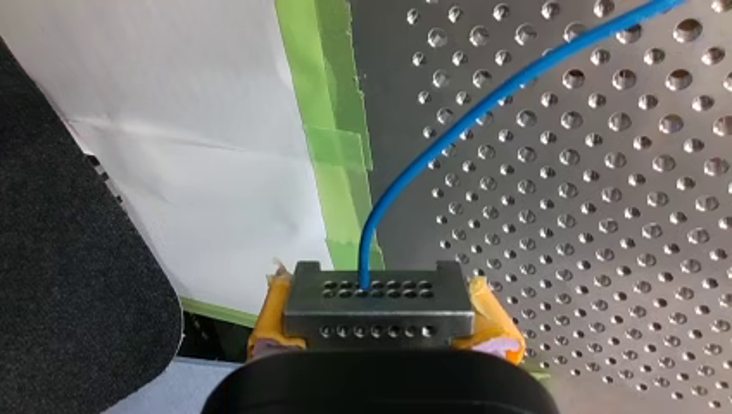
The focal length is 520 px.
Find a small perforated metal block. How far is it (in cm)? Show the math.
Location: (413, 313)
Endpoints: (287, 305), (470, 305)
Size in the image = 470 - 287 = 183 px
True size ≈ 4.0 cm
Distance = focal length · true size / size in the image = 520 · 4.0 / 183 = 11.4 cm
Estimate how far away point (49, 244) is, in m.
0.472
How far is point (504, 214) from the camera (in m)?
0.291
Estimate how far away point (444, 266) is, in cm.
12.7
